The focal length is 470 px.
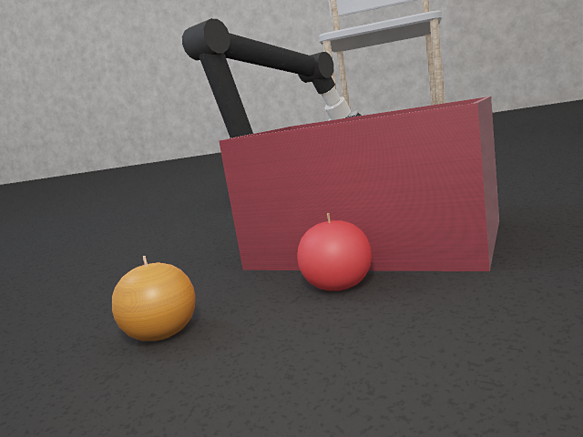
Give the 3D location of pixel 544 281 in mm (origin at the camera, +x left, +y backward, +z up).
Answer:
(-235, -440, -59)

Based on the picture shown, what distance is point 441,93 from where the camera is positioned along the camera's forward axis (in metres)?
1.683

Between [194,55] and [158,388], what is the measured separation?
855 millimetres

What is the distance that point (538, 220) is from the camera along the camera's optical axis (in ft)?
2.066

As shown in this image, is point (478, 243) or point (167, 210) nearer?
point (478, 243)

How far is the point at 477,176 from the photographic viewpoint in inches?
18.38

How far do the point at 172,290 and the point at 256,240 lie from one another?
19.0cm

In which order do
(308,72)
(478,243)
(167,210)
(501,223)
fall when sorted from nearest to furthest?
(478,243)
(501,223)
(167,210)
(308,72)

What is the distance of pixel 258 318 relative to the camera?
1.514ft

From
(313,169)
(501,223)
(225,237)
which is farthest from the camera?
(225,237)

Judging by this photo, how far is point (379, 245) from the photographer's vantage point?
53.0 cm

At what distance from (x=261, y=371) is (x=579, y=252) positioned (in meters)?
0.361

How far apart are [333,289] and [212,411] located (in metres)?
0.196

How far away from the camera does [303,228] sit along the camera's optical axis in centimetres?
56.6

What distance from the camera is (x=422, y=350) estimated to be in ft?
1.164

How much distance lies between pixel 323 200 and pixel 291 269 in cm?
10.2

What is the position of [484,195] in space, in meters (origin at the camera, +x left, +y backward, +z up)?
(-0.191, -0.469, 0.023)

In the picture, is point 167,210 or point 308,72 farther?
point 308,72

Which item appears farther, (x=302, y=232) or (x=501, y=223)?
(x=501, y=223)

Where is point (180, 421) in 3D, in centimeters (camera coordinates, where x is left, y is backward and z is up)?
(7.4, -31.5, -13.5)

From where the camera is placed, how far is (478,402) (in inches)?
11.27

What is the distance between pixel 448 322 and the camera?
39.1 cm

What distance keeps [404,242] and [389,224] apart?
2.6cm
